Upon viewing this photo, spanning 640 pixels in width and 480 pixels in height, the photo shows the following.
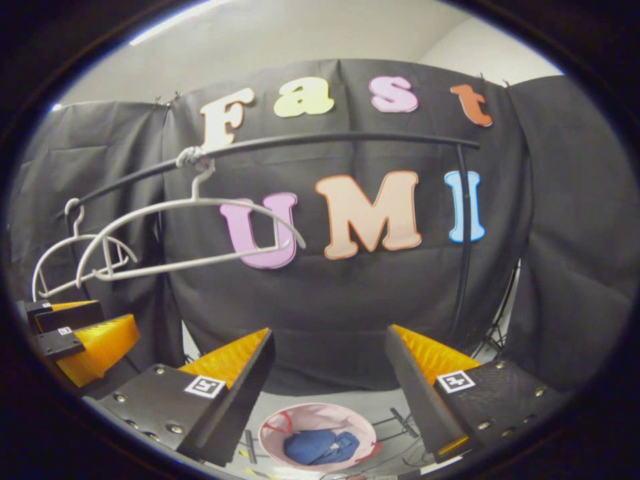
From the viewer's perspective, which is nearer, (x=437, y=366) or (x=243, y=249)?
(x=437, y=366)

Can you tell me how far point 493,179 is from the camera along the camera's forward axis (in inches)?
23.29

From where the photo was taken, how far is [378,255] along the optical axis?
0.71m

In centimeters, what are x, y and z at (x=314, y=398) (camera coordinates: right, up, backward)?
(-4.5, -102.0, -88.4)

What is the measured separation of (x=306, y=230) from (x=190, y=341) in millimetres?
942

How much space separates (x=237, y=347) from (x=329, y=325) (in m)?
0.73

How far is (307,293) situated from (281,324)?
19.6 centimetres

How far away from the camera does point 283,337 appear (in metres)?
0.79

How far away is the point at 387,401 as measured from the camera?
2.675 feet

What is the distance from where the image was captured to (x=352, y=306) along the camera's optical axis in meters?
0.75

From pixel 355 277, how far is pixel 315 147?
0.54 metres

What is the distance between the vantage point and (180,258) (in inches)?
31.52

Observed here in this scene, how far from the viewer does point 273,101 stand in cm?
68.4

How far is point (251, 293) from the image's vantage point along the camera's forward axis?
30.52 inches

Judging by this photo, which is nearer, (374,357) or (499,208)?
(499,208)

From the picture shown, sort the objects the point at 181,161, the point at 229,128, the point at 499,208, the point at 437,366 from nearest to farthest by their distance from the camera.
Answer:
the point at 437,366 → the point at 181,161 → the point at 499,208 → the point at 229,128

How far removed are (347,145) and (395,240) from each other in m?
0.41

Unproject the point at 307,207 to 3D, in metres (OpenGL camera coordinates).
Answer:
(-0.042, 0.127, -0.711)

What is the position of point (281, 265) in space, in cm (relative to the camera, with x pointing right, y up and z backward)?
(-14.0, -10.5, -75.4)

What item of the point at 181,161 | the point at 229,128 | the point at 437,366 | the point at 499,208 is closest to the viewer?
the point at 437,366

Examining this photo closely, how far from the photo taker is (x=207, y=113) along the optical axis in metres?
0.71

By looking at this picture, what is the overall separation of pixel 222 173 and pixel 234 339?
2.627ft

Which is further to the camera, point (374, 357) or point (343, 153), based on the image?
point (374, 357)
